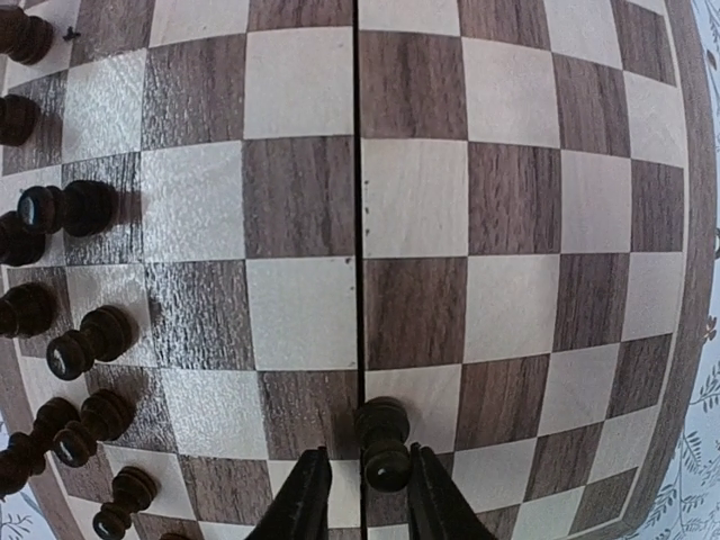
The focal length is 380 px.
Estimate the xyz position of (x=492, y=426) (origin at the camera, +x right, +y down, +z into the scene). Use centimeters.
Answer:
(4.1, 5.0, 10.8)

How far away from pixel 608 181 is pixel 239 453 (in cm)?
14.0

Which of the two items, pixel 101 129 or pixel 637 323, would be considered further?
pixel 637 323

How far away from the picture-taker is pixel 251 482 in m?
0.105

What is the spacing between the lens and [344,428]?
0.104 m

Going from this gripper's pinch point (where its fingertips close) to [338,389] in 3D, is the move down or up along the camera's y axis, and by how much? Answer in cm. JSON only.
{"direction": "up", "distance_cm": 1.9}

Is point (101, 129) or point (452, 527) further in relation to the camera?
point (101, 129)

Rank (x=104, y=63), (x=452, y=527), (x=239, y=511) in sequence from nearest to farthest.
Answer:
(x=452, y=527)
(x=104, y=63)
(x=239, y=511)

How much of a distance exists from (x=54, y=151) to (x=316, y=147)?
0.268 ft

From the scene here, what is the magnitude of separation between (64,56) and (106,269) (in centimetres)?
7.0

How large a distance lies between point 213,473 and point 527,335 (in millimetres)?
106

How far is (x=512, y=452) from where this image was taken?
0.362ft

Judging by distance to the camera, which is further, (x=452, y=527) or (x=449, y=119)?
(x=449, y=119)

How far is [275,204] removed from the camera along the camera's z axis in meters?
0.094

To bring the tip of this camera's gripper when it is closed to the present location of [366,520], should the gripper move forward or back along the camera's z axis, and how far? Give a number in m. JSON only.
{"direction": "forward", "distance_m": 0.018}

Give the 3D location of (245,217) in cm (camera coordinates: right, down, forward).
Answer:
(-2.9, -1.3, 9.4)

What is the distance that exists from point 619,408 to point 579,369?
0.031 m

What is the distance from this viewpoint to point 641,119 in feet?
0.321

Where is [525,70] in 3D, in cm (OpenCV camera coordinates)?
(4.7, -5.6, 9.3)

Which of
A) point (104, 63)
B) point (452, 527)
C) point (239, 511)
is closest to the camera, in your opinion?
point (452, 527)

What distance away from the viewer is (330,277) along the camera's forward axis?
0.319ft

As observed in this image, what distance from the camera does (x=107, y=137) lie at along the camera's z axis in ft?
0.286

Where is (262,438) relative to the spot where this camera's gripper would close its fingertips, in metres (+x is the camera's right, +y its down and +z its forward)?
(-0.030, -0.002, 0.009)

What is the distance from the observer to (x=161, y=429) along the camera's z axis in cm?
10.1

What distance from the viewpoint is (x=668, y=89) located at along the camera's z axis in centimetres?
9.7

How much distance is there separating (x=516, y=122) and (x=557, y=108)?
1.5 cm

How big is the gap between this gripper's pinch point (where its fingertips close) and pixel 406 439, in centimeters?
1.3
